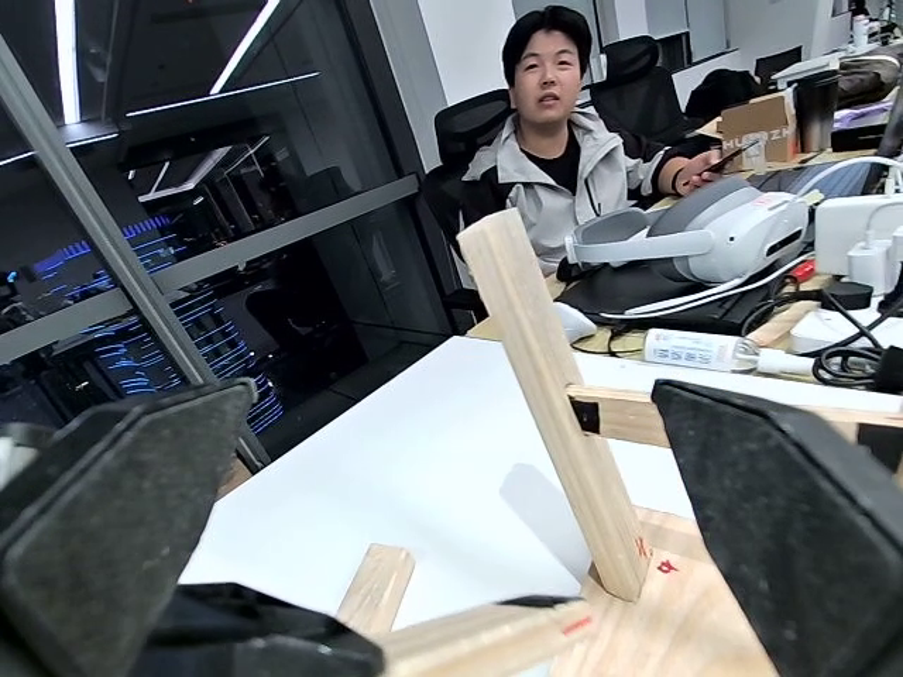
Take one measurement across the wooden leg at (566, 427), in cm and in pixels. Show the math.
Physical span: about 21.7 cm
Opposite edges: (485, 219), (633, 600)
Span in pixels = sqrt((633 - 485)^2 + (600 - 219)^2) = 409 px
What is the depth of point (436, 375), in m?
0.604
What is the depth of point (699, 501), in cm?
7.7
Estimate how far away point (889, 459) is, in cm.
14.8
